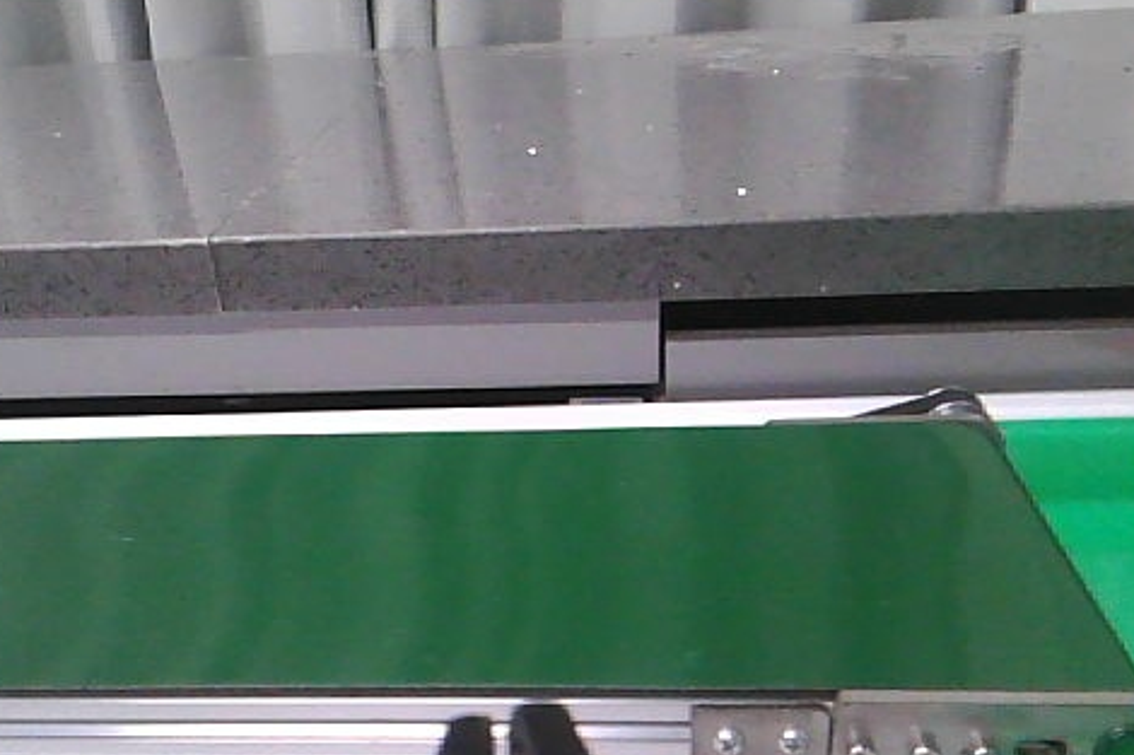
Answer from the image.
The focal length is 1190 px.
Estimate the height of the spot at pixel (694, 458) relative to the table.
5.7 cm
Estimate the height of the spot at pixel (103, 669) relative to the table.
6.9 cm
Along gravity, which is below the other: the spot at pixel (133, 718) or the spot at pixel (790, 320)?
the spot at pixel (790, 320)
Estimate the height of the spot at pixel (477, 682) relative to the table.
6.9 cm
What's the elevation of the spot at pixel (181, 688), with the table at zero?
7.0 cm
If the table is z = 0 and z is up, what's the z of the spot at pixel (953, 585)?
6.5 cm
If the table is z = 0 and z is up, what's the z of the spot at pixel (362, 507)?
6.1 cm
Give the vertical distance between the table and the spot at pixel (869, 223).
6.0 cm
